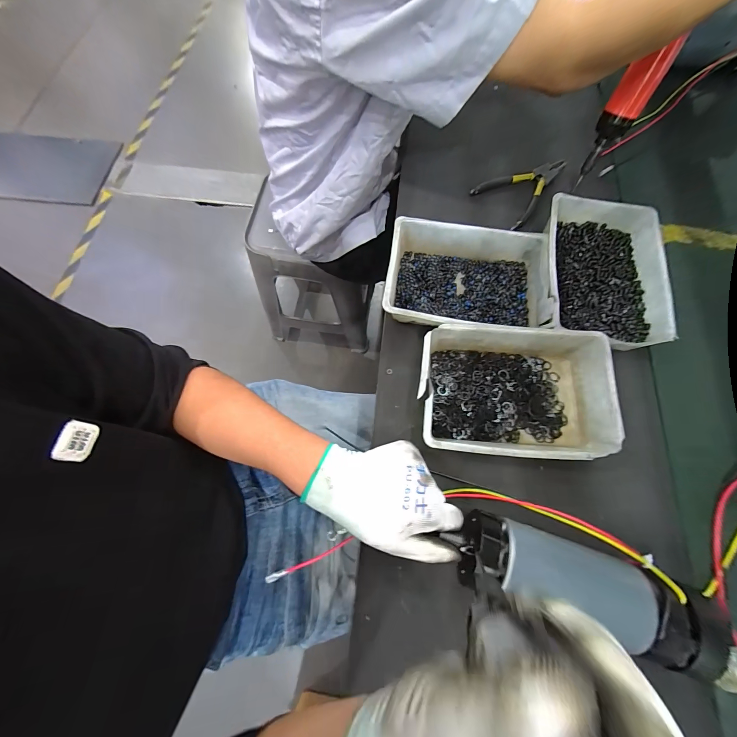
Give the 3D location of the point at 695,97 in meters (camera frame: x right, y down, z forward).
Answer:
(0.628, -0.520, 0.599)

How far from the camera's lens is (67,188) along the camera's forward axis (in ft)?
4.724

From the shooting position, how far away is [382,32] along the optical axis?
32.3cm

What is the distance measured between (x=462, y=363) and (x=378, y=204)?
418 millimetres

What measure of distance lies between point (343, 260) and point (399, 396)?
39.2 centimetres

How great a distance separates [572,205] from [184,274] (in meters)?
1.522

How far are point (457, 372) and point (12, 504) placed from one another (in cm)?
38.7

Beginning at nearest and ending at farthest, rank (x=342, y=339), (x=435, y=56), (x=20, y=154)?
(x=435, y=56), (x=342, y=339), (x=20, y=154)

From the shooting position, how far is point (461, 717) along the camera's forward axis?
11.0 centimetres

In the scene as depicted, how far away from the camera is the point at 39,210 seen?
1381 mm

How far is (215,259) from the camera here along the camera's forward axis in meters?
1.434

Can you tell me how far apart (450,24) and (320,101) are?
19.8 cm

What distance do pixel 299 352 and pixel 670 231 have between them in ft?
3.525

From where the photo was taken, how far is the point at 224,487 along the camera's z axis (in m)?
0.381

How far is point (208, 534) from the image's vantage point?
0.342 m

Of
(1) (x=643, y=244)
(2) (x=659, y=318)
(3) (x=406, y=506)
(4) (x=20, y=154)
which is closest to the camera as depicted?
(3) (x=406, y=506)

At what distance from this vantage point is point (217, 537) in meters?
0.356

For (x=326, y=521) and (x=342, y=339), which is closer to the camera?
(x=326, y=521)

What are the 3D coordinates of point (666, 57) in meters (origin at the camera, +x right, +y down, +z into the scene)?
(0.352, -0.367, 0.368)

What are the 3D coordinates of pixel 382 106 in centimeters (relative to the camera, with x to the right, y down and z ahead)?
(1.9, -35.5, 42.3)

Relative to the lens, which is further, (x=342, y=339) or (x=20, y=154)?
(x=20, y=154)

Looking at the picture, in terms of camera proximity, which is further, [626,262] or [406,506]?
[626,262]

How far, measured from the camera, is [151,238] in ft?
4.768
